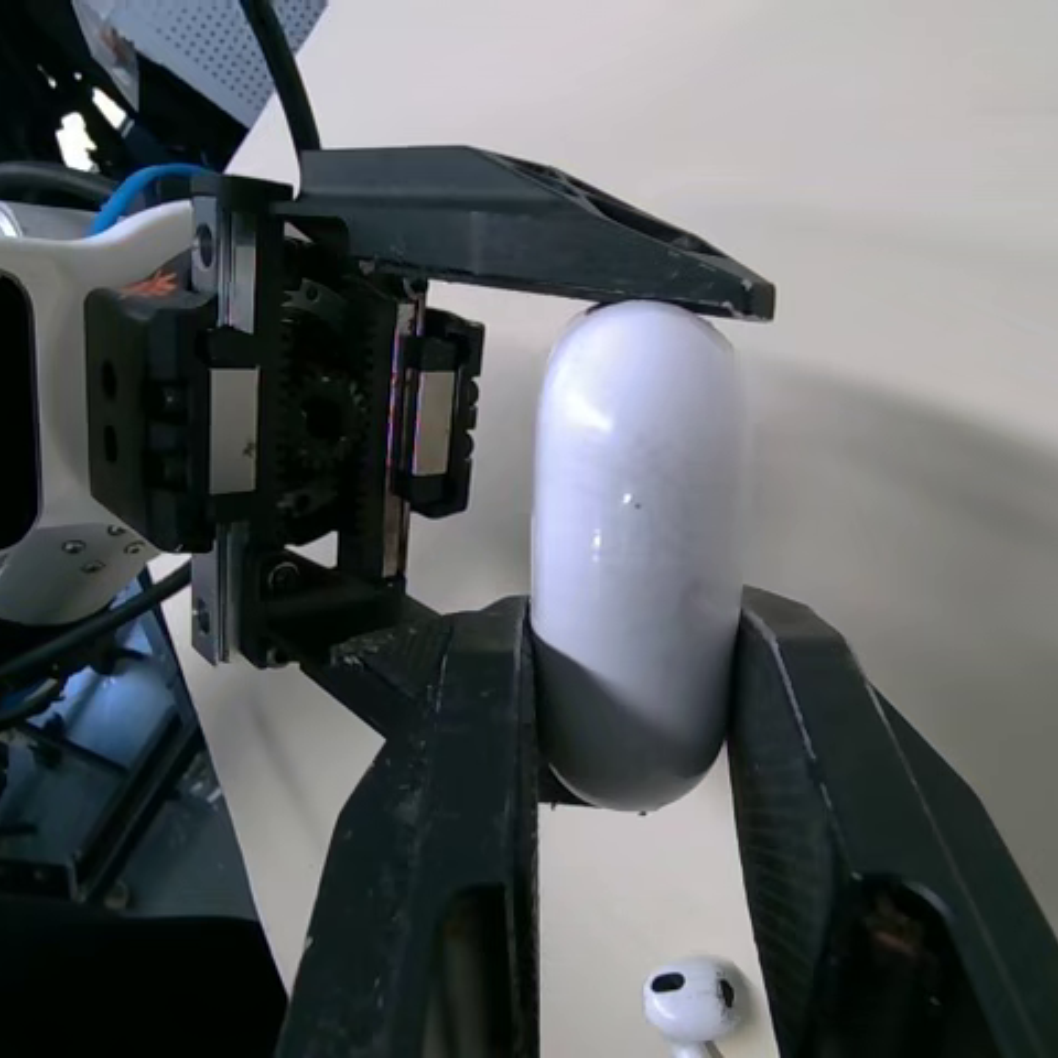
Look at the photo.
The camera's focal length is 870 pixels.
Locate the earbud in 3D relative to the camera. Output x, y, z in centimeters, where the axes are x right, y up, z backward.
(2.7, -8.7, -15.8)

